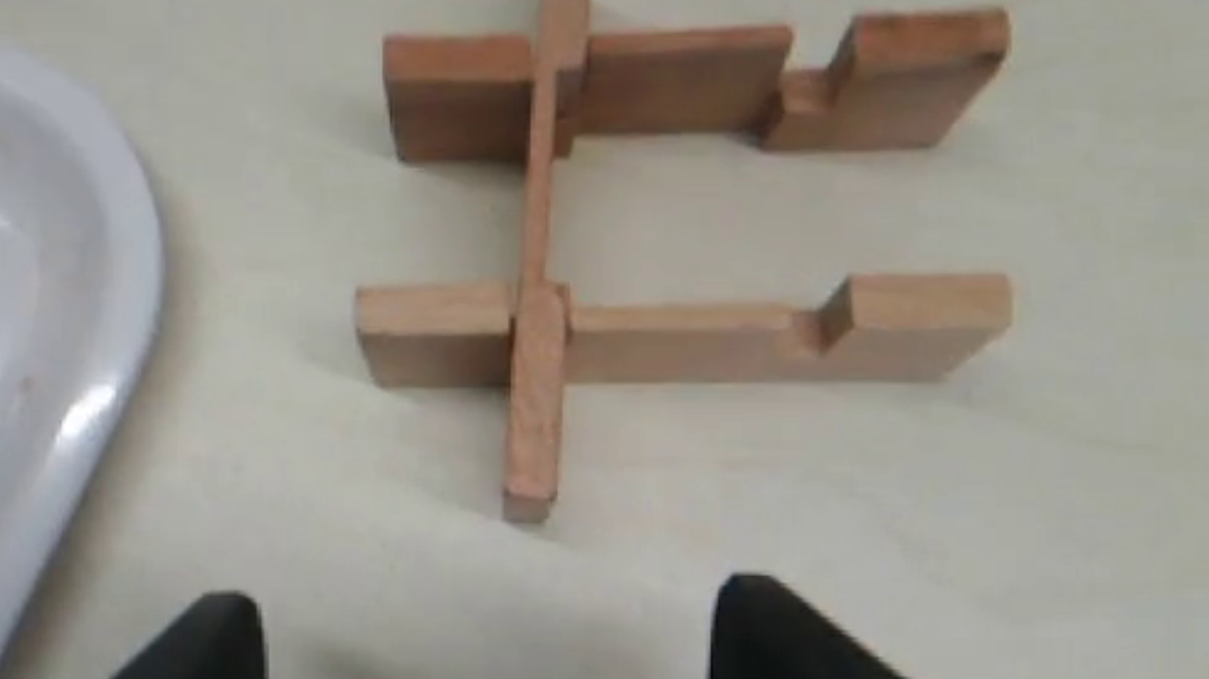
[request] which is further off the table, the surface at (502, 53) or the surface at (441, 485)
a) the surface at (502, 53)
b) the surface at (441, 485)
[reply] a)
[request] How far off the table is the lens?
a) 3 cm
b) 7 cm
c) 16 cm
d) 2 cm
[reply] c)
